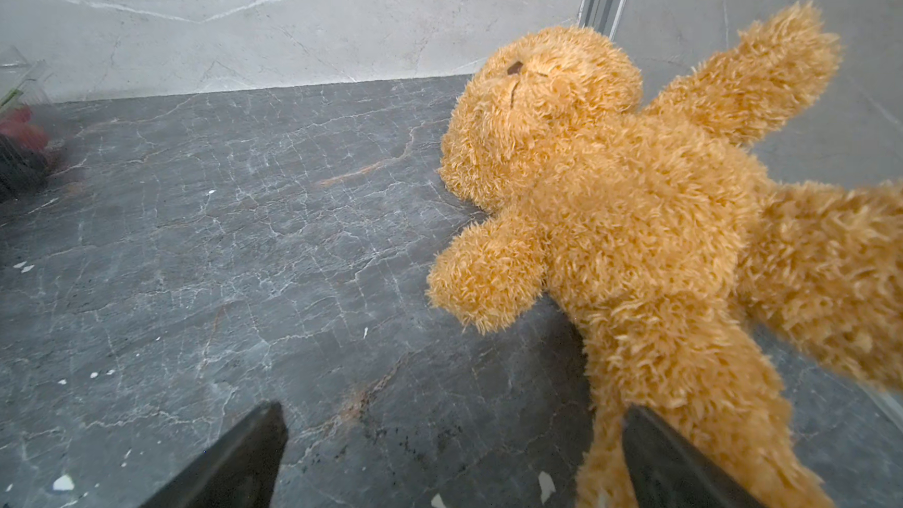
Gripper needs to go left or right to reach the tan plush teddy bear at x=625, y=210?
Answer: right
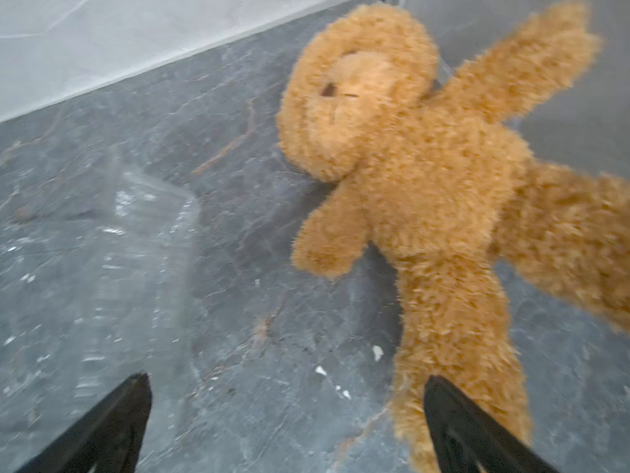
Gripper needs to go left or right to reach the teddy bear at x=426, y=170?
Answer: right
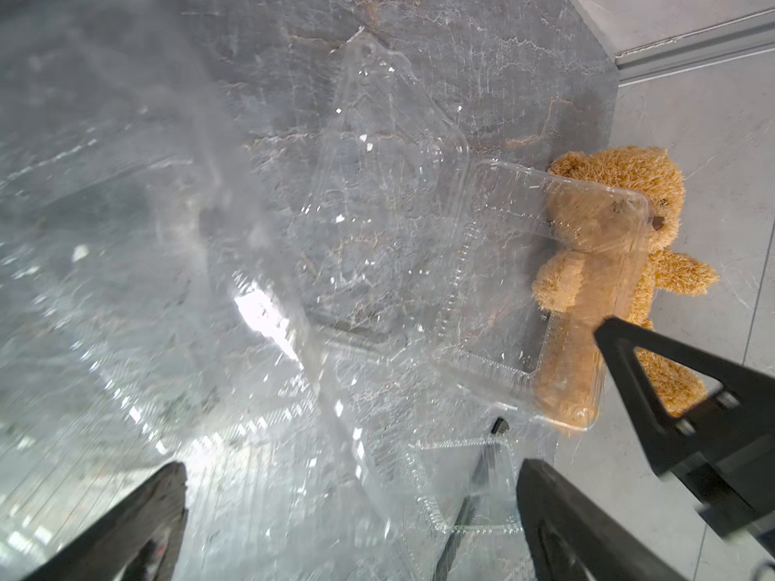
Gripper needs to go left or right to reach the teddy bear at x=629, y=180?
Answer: right
